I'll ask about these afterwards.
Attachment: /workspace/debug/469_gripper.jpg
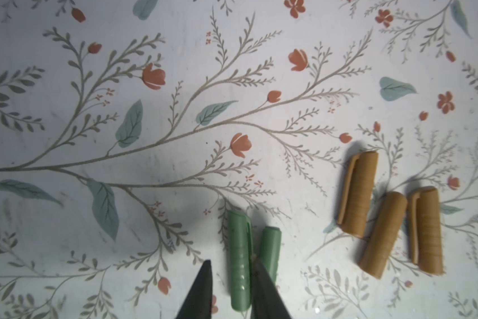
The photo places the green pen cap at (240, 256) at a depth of 11.9 cm.
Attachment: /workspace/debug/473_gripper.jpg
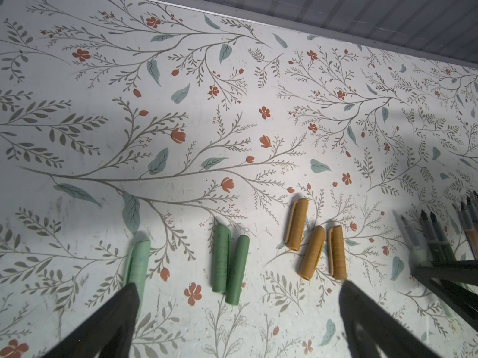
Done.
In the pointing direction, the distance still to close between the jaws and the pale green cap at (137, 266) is 5.9 cm.
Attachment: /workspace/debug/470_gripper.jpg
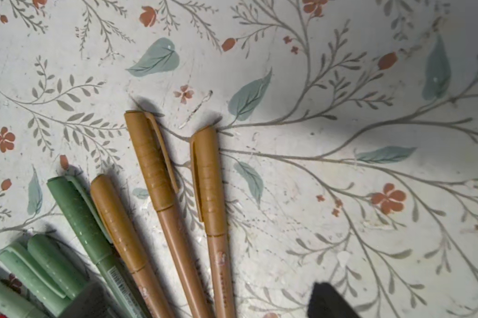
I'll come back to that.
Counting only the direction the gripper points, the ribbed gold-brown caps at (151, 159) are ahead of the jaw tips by 9.4 cm.
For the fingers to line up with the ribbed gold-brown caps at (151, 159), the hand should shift 3.7 cm left.
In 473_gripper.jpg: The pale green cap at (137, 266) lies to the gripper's left.
